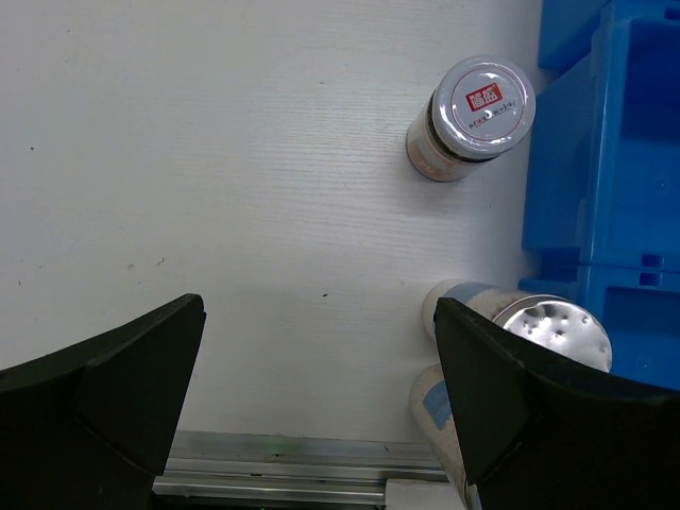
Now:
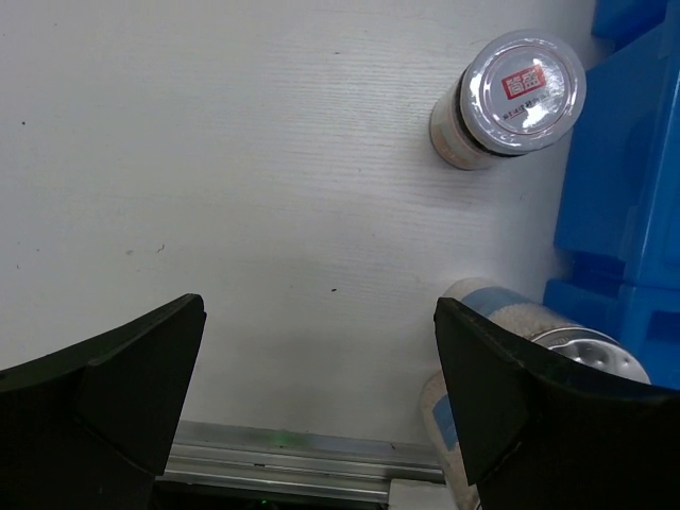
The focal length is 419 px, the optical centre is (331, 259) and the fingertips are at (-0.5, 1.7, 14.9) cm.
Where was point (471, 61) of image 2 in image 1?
[439, 81]
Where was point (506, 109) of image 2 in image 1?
[471, 120]
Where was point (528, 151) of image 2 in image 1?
[493, 156]
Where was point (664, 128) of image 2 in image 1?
[599, 132]
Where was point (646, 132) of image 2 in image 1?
[587, 137]
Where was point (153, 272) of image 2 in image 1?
[153, 284]
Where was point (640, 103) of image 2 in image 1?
[580, 115]
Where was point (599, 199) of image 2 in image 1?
[556, 199]
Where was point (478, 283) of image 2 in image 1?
[457, 281]
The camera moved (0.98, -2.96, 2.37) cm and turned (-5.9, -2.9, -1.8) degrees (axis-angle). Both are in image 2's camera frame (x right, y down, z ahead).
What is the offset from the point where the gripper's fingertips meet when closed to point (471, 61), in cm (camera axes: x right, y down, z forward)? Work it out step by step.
In image 1: (439, 81)
Lens distortion: small
With the camera's turn undone = (439, 81) rotated by (5.9, 2.9, 1.8) degrees = (475, 28)
Parallax in y = 28 - 61 = -33 px
Pixels from centre = 28 - 259 = -231 px
Depth = (focal length · move down - pixels from centre · move ahead) / parallax = (419 · (-2.96) - (-231) · 2.37) / (-33) = (-1240.24 - (-547.47)) / (-33) = -692.77 / (-33) = 21.0 cm
Right of the camera = (x - centre x) · depth / focal length = (471 - 331) · 21.0 / 419 = 7.0 cm
Down from the camera = (y - centre y) · depth / focal length = (61 - 259) · 21.0 / 419 = -9.9 cm
From the fingertips = (right, down, depth) - fingertips = (7.0, -9.9, 21.0) - (-0.5, 1.7, 14.9) = (7.5, -11.6, 6.1) cm
Would closing now pinch that exact spot? no
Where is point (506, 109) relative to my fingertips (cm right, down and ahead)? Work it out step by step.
In image 1: (471, 120)
Lens distortion: small
With the camera's turn undone = (471, 120) rotated by (5.9, 2.9, 1.8) degrees = (507, 72)
Parallax in y = 72 - 109 = -37 px
Pixels from centre = 72 - 259 = -187 px
Depth = (focal length · move down - pixels from centre · move ahead) / parallax = (419 · (-2.96) - (-187) · 2.37) / (-37) = (-1240.24 - (-443.19)) / (-37) = -797.05 / (-37) = 21.5 cm
Right of the camera = (x - centre x) · depth / focal length = (506 - 331) · 21.5 / 419 = 9.0 cm
Down from the camera = (y - centre y) · depth / focal length = (109 - 259) · 21.5 / 419 = -7.7 cm
From the fingertips = (right, down, depth) - fingertips = (9.0, -7.7, 21.5) - (-0.5, 1.7, 14.9) = (9.5, -9.4, 6.6) cm
Would closing now pinch that exact spot? no
